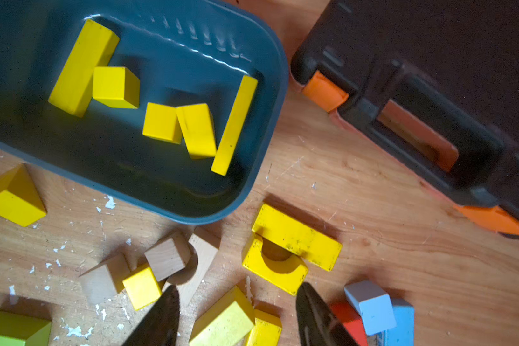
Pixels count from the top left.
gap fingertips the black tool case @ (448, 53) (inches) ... 9
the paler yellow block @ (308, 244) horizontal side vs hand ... right
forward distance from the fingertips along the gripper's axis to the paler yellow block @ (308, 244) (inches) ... 4
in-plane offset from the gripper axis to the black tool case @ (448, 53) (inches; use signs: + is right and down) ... (7, -4)
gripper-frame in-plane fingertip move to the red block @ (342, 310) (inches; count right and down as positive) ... (4, 5)
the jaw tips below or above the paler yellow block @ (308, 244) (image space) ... below
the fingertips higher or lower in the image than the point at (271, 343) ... higher
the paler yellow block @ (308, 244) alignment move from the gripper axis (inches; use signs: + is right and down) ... (3, 3)
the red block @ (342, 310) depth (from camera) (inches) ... 9
